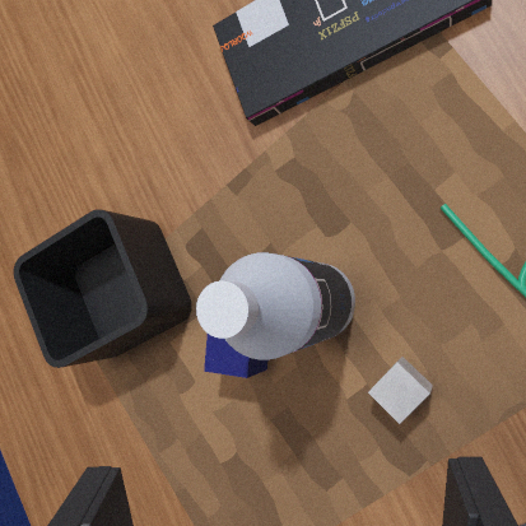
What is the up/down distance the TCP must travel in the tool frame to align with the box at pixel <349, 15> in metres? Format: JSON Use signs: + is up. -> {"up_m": 0.152}
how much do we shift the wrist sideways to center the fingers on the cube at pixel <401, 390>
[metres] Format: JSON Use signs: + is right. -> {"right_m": 0.072}
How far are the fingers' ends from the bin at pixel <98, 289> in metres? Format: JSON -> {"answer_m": 0.421}
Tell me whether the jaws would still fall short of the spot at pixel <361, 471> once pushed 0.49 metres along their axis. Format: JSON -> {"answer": false}
